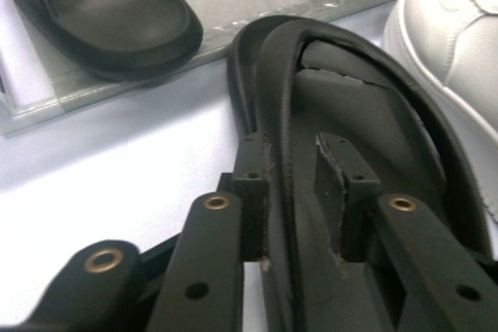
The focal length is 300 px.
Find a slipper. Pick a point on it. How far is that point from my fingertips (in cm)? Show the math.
Where the fingertips would meet: at (299, 171), depth: about 11.2 cm
Slipper: at (133, 39), depth: about 18.1 cm
Ahead = object depth - fingertip depth = 18.1 - 11.2 = 6.9 cm
Right of the fingertips: about -9.4 cm
Down from the fingertips: about -7.9 cm
Distance = sqrt(ahead^2 + right^2 + down^2) = sqrt(6.9^2 + (-9.4)^2 + (-7.9)^2) = 14.1 cm
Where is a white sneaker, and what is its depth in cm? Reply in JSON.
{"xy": [479, 47], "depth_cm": 17.4}
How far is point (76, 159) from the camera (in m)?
0.171
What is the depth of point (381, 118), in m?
0.190
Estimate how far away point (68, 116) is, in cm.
18.7
